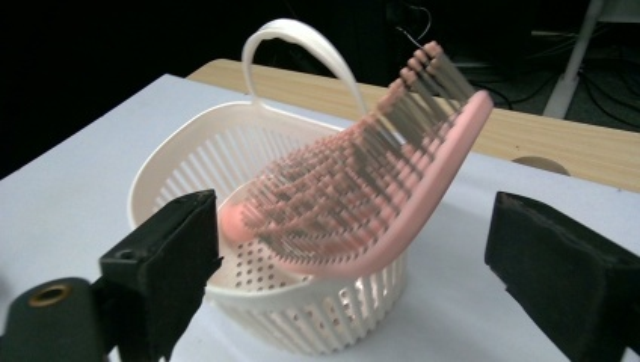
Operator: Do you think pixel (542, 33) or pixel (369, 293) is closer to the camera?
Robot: Pixel (369, 293) is closer to the camera.
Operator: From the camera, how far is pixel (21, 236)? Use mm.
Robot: Around 340 mm.
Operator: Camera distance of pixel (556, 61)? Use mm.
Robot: About 1370 mm from the camera.
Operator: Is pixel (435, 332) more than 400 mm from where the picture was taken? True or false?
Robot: false
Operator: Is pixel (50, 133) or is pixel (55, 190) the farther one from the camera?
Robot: It would be pixel (50, 133).
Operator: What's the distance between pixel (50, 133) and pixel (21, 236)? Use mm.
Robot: About 707 mm, straight-line.
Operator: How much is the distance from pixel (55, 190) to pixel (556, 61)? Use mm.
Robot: Looks like 1718 mm.
